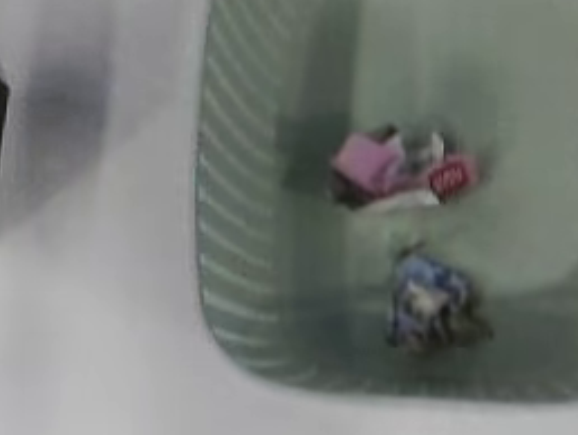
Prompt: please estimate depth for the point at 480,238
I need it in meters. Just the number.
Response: 0.417

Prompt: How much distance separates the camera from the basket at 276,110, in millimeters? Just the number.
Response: 434

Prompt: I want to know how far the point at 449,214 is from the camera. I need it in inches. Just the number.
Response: 16.6

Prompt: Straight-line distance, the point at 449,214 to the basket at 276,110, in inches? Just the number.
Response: 3.1

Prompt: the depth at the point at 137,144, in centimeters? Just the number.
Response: 45.0

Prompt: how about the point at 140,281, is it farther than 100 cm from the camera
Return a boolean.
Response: false

